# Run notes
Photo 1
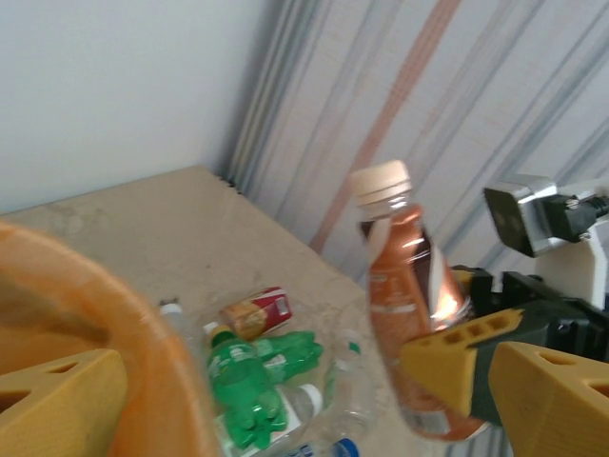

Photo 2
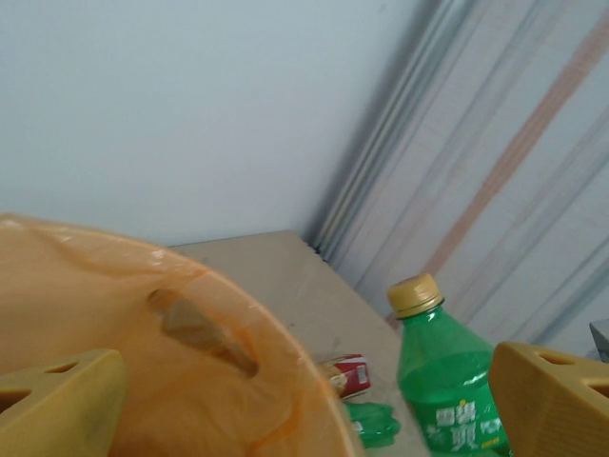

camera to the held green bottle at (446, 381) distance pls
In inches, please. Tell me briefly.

Maybe 8 inches.

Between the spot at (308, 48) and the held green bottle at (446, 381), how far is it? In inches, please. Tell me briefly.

Looks like 23 inches.

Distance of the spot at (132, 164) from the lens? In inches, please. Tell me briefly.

Depth: 22 inches.

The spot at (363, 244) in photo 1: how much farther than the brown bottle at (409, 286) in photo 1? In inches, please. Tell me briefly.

The gap is 23 inches.

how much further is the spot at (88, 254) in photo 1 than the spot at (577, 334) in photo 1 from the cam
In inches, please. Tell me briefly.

Roughly 15 inches.

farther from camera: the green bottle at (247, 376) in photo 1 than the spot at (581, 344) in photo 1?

yes

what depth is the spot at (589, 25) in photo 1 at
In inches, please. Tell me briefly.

Approximately 20 inches.

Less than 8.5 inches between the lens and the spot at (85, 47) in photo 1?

no

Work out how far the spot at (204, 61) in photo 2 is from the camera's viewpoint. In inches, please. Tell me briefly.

It's roughly 21 inches from the lens.

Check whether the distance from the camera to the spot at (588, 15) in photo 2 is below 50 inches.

yes

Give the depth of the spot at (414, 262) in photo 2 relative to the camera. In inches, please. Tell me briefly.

Looks like 32 inches.

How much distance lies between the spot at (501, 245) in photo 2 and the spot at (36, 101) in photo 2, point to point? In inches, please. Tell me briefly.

About 30 inches.

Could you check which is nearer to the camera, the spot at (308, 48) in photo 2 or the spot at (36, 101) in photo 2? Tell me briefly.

It's the spot at (36, 101) in photo 2.

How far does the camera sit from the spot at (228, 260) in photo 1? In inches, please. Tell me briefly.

I'd say 26 inches.

